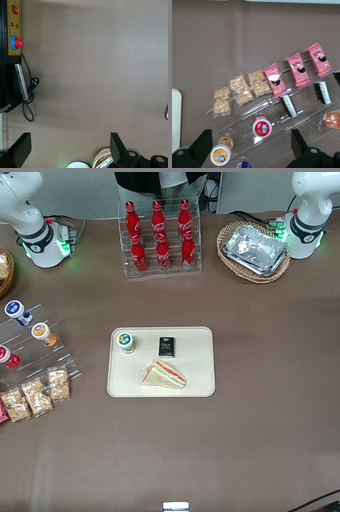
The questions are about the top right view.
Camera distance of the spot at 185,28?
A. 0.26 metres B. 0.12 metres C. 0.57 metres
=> C
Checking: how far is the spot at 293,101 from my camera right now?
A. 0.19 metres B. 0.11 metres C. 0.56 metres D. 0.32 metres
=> C
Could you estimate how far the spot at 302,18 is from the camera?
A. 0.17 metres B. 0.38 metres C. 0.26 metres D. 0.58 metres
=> D
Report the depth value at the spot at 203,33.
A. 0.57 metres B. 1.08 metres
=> A
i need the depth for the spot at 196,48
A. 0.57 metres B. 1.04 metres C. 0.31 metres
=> A
